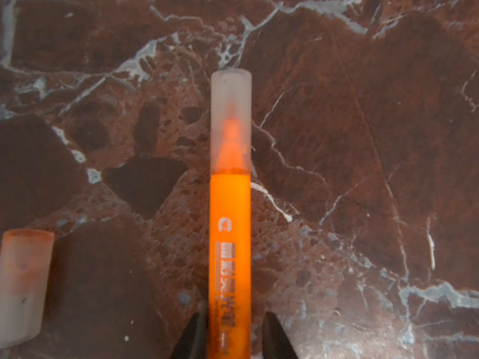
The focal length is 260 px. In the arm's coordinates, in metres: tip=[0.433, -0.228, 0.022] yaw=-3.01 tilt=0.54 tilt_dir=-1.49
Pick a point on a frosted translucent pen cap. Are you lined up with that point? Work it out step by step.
Frosted translucent pen cap: pixel (231, 117)
Going straight down, the gripper lands at: (232, 330)
Offset right in the picture ≈ 0.001 m
Offset up in the picture ≈ 0.073 m
Picture right, in the arm's axes = (cos(yaw), sin(yaw)) = (cos(-3.01), sin(-3.01)) = (-0.991, -0.131)
Picture up, in the arm's axes = (-sin(yaw), cos(yaw)) = (0.131, -0.991)
Move = offset right × picture right + offset up × picture up = 0.001 × (-0.991, -0.131) + 0.073 × (0.131, -0.991) = (0.009, -0.072) m
Goal = tip + move = (0.433, -0.228) + (0.009, -0.072) = (0.442, -0.300) m
Distance to move = √(0.009² + (-0.072)²) = 0.073 m
Lined up (within 0.02 m)? 0.073 ≥ 0.02, so no
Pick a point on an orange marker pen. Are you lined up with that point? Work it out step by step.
Orange marker pen: pixel (230, 250)
Going straight down, the gripper lands at: (232, 330)
Offset right in the picture ≈ 0.000 m
Offset up in the picture ≈ 0.028 m
Picture right, in the arm's axes = (cos(yaw), sin(yaw)) = (cos(-3.01), sin(-3.01)) = (-0.991, -0.131)
Picture up, in the arm's axes = (-sin(yaw), cos(yaw)) = (0.131, -0.991)
Move = offset right × picture right + offset up × picture up = 0.000 × (-0.991, -0.131) + 0.028 × (0.131, -0.991) = (0.004, -0.028) m
Goal = tip + move = (0.433, -0.228) + (0.004, -0.028) = (0.437, -0.256) m
Distance to move = √(0.004² + (-0.028)²) = 0.028 m
Lined up (within 0.02 m)? 0.028 ≥ 0.02, so no
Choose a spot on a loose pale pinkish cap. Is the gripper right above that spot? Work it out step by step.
Loose pale pinkish cap: pixel (19, 286)
Going straight down, the gripper lands at: (232, 330)
Offset right in the picture ≈ -0.075 m
Offset up in the picture ≈ 0.016 m
Picture right, in the arm's axes = (cos(yaw), sin(yaw)) = (cos(-3.01), sin(-3.01)) = (-0.991, -0.131)
Picture up, in the arm's axes = (-sin(yaw), cos(yaw)) = (0.131, -0.991)
Move = offset right × picture right + offset up × picture up = -0.075 × (-0.991, -0.131) + 0.016 × (0.131, -0.991) = (0.076, -0.006) m
Goal = tip + move = (0.433, -0.228) + (0.076, -0.006) = (0.509, -0.234) m
Distance to move = √(0.076² + (-0.006)²) = 0.076 m
Lined up (within 0.02 m)? 0.076 ≥ 0.02, so no
